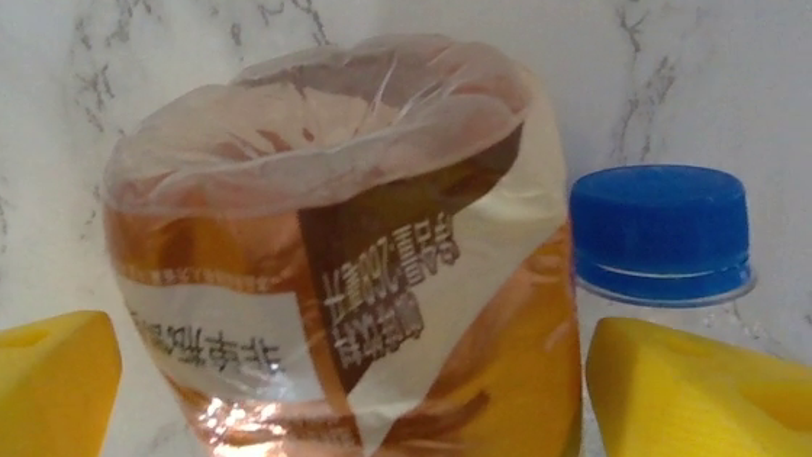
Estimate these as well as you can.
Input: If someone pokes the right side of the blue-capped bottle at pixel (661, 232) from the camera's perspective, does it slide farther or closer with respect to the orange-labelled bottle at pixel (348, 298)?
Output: Closer
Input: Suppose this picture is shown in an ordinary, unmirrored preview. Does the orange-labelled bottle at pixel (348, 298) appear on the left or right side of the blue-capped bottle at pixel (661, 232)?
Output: Left
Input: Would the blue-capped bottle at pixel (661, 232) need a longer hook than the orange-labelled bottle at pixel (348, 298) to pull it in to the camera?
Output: Yes
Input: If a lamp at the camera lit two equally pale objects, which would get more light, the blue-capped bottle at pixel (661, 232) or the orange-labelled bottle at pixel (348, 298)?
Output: The orange-labelled bottle
